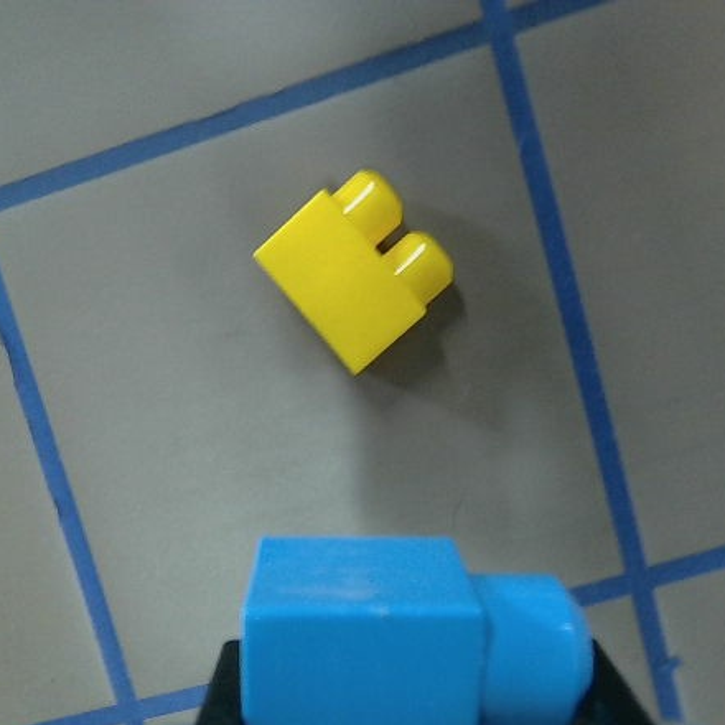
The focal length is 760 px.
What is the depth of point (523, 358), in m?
0.329
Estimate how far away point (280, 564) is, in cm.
12.9
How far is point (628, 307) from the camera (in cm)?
32.4
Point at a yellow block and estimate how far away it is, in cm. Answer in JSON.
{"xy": [360, 295], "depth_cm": 29.9}
